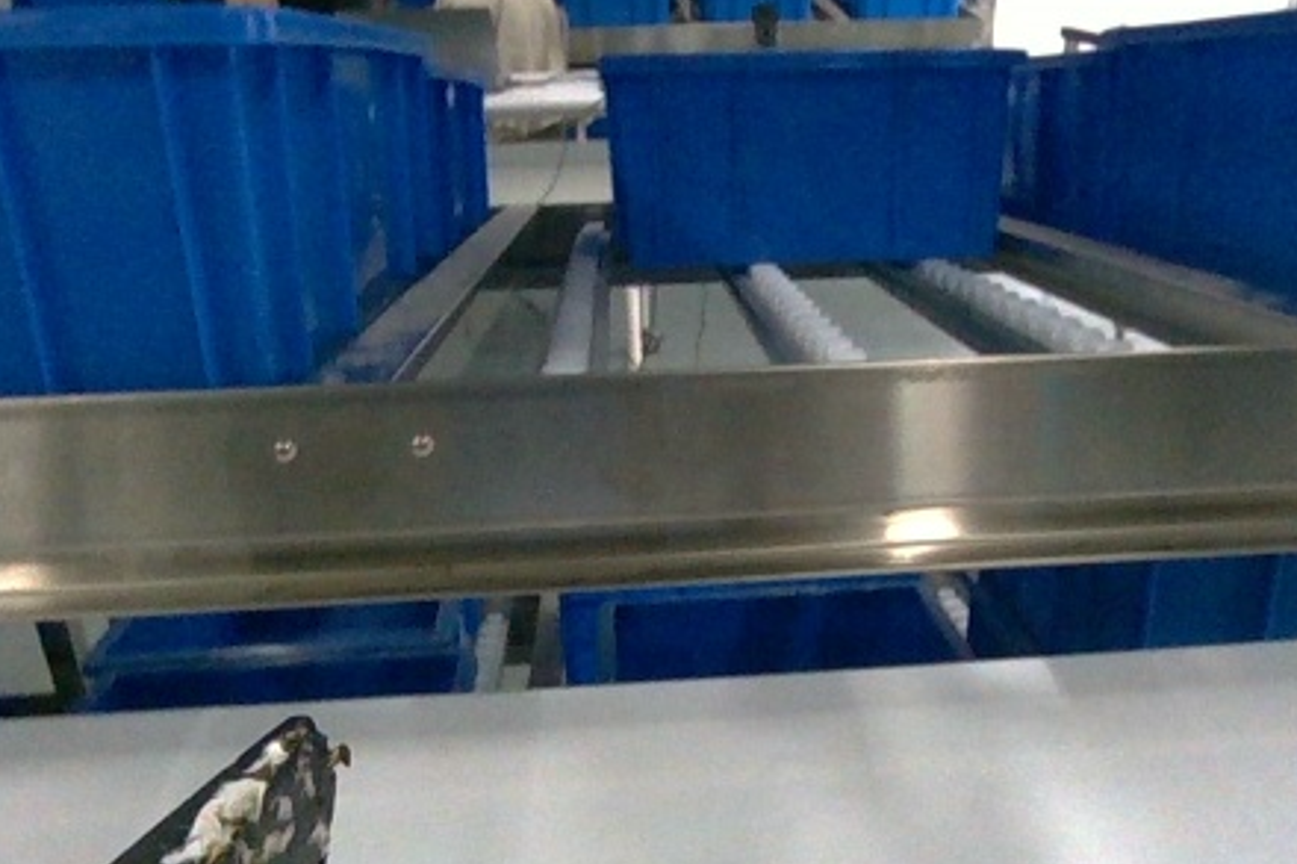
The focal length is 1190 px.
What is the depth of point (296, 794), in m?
0.091
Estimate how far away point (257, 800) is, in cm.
8.4
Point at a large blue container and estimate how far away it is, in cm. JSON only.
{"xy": [794, 160], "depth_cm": 97.7}
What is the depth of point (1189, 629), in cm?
92.1
